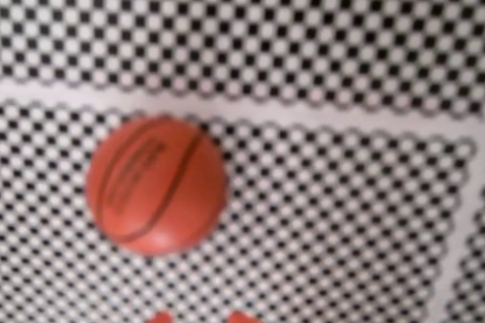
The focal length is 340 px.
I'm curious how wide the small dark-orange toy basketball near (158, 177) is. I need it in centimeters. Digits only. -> 5.6
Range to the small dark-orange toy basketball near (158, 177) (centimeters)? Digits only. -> 12.5
